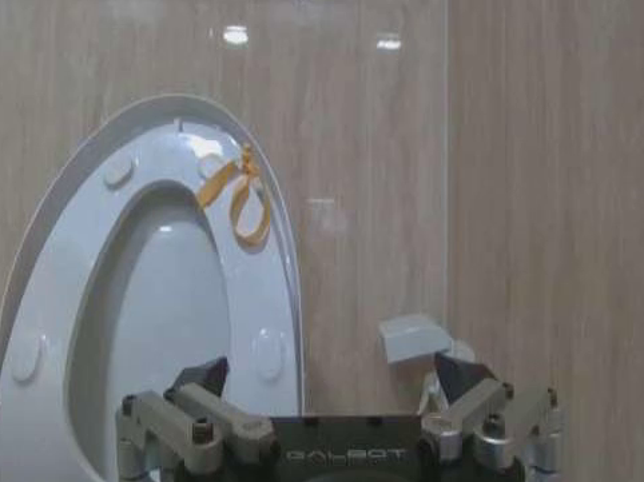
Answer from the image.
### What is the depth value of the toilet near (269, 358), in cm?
52.1

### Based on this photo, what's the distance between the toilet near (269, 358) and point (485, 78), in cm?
48.0

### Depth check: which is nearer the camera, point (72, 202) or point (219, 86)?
point (72, 202)

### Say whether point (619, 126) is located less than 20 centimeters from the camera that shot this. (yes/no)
No.

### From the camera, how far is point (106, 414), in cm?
57.2

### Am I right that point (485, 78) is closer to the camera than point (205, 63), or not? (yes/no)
Yes.

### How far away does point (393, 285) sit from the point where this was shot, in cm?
84.2

